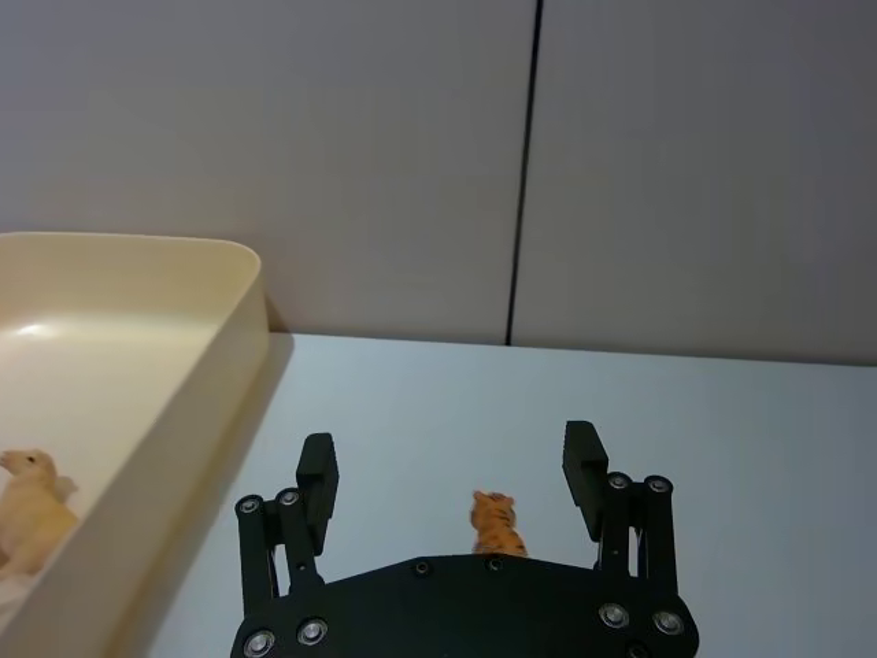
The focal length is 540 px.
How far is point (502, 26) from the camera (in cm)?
32.2
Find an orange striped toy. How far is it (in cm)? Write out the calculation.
Pixel: (492, 521)
Endpoints: (472, 523), (515, 523)
Apparent span = 515 - 472 = 43 px
True span: about 2.1 cm
Distance from the camera = focal length * true span / apparent span = 540 * 2.1 / 43 = 26.4 cm
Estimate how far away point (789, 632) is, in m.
0.268
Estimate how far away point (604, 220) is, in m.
0.389
